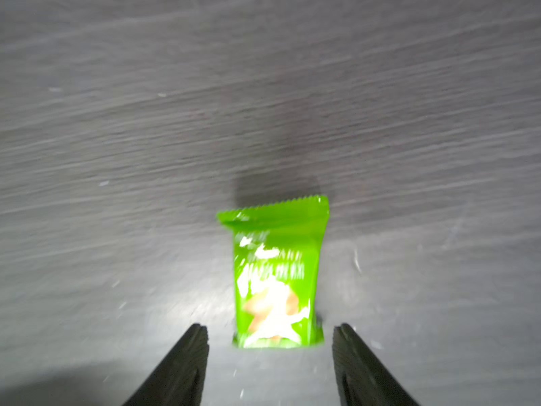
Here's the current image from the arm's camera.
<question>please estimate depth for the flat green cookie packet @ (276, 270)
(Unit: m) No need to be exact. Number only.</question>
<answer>0.12</answer>
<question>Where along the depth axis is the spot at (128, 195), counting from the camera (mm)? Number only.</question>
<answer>129</answer>
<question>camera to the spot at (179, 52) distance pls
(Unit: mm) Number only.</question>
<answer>110</answer>
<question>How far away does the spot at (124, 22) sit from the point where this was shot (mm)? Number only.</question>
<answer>109</answer>
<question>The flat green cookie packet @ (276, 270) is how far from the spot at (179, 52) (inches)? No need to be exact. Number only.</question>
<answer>4</answer>
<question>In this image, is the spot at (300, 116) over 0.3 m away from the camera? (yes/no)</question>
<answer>no</answer>
